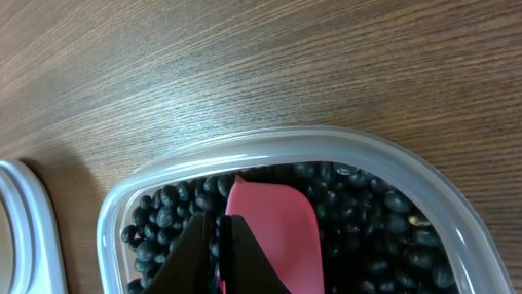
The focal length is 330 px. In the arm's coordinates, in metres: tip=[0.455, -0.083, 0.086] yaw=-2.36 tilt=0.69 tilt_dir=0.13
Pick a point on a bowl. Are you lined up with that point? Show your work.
Bowl: at (285, 145)
Going straight down, the gripper lands at: (289, 187)
Gap right in the picture ≈ 0.009 m
Gap up in the picture ≈ 0.022 m
Picture right, in the arm's axes = (cos(yaw), sin(yaw)) = (cos(-2.36), sin(-2.36)) = (-0.710, -0.704)
Picture up, in the arm's axes = (-sin(yaw), cos(yaw)) = (0.704, -0.710)
Move = gap right × picture right + gap up × picture up = 0.009 × (-0.710, -0.704) + 0.022 × (0.704, -0.710) = (0.009, -0.022) m
Target = tip + move = (0.455, -0.083) + (0.009, -0.022) = (0.464, -0.105) m
Length of the move = √(0.009² + (-0.022)²) = 0.024 m
Lined up (within 0.02 m)? 0.024 ≥ 0.02, so no
